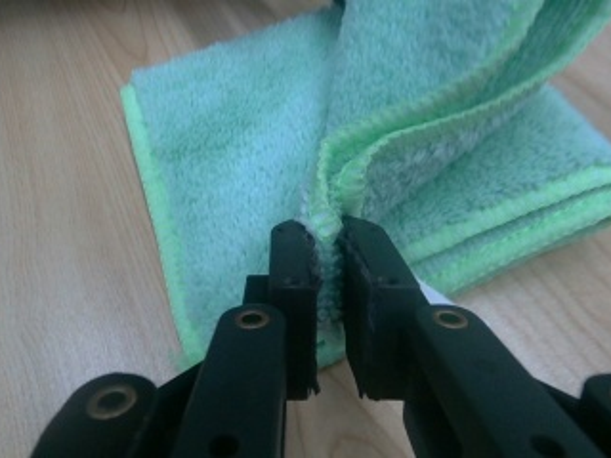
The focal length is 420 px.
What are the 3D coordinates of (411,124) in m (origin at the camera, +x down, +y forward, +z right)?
(-0.025, 0.100, 0.025)

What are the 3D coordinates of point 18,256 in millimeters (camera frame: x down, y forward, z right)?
(10, 145, -104)

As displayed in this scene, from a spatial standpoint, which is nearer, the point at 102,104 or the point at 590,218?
the point at 590,218

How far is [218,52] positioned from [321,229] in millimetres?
105

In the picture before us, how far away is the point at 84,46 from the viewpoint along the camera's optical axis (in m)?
0.193

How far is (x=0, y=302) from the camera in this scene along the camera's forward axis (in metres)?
0.137

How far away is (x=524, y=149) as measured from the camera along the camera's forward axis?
103mm

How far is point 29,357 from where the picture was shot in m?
0.128

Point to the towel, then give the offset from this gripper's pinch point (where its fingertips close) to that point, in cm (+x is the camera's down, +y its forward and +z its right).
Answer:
[247, 144], offset (-3.5, 2.5, -2.3)

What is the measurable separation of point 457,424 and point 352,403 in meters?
0.065

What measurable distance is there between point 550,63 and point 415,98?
0.034 metres

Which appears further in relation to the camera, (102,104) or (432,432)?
(102,104)

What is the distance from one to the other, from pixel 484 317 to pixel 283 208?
61 mm

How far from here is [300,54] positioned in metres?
0.153

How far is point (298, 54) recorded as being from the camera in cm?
15.3

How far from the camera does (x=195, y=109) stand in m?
0.151

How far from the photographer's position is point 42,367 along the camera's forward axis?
12.6 centimetres

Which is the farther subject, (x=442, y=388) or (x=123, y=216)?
(x=123, y=216)
